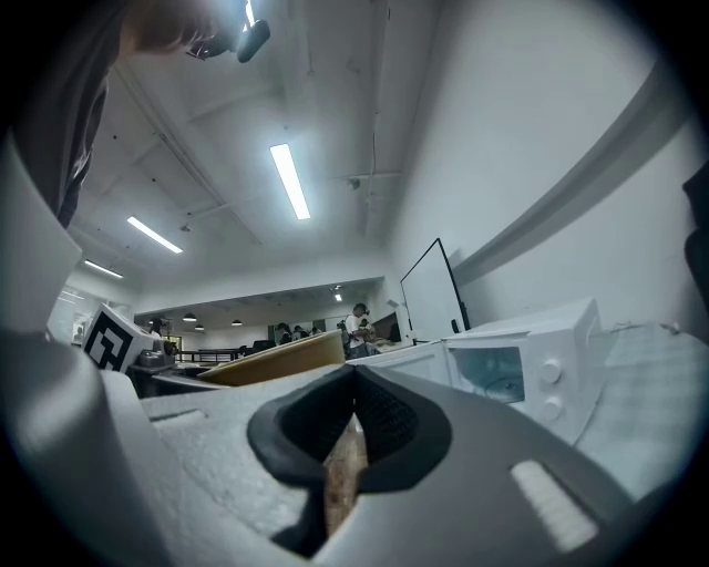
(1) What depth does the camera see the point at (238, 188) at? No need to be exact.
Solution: Relative to the camera, the point at (238, 188) sits at a depth of 7 feet.
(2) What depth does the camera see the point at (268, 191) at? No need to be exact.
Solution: Relative to the camera, the point at (268, 191) sits at a depth of 7 feet.
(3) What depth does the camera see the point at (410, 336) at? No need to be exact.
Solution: Relative to the camera, the point at (410, 336) sits at a depth of 7 feet.
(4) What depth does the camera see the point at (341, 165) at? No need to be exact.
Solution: Relative to the camera, the point at (341, 165) sits at a depth of 7 feet.
